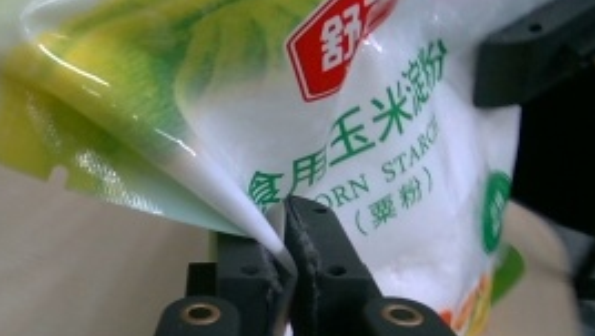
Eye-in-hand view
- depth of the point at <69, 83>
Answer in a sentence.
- The depth at the point at <69, 83> is 2.8 inches.
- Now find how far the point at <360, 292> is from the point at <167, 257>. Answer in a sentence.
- Taking depth into account, the point at <167, 257> and the point at <360, 292> are 5.2 inches apart.
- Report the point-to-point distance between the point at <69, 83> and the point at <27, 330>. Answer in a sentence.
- In the real scene, the point at <69, 83> and the point at <27, 330> are separated by 4.6 inches, point to point.
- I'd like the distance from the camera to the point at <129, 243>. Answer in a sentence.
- The picture puts the point at <129, 243> at a depth of 7.5 inches.
